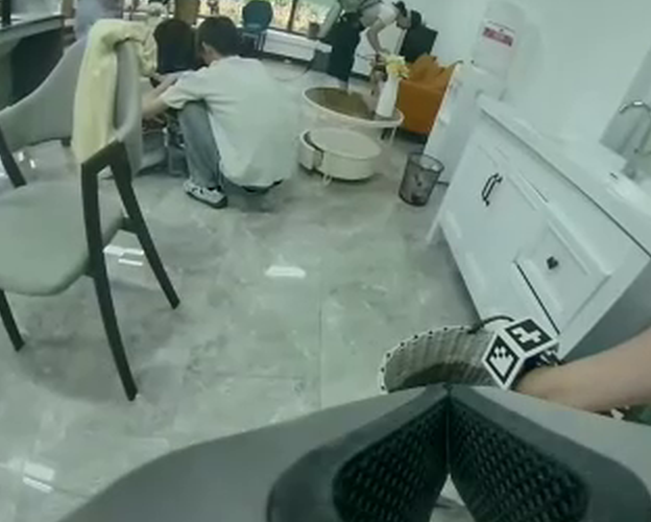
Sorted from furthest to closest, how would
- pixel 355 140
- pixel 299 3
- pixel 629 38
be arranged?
pixel 299 3 > pixel 355 140 > pixel 629 38

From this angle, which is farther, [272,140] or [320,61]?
[320,61]

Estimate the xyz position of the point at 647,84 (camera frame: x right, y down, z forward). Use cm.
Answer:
(129.5, -76.8, 73.6)

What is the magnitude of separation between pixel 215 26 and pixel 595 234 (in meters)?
1.634

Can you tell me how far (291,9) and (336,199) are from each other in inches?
162.66

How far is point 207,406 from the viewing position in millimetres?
923

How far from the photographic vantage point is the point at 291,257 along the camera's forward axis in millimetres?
1424

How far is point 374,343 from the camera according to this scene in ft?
3.739

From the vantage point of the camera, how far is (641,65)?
0.700 m

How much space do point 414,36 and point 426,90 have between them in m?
1.872

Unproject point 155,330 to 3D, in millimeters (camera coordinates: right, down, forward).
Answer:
(-575, 231, 1081)

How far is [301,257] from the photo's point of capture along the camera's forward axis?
4.706 feet

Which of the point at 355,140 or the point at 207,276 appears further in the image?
the point at 355,140

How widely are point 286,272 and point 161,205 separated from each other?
0.744 meters

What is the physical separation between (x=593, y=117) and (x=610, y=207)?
0.904 m

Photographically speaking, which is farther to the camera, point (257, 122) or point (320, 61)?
point (320, 61)

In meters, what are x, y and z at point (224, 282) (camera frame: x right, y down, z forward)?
(-0.389, 0.085, 1.273)

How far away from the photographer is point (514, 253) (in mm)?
880

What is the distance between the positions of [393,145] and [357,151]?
3.077 feet

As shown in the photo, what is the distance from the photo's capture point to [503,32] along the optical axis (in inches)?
59.13

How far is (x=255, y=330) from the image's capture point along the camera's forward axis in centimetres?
113.4

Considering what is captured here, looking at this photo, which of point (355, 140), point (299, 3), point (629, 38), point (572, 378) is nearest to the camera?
point (572, 378)

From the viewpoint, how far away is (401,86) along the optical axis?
94.07 inches
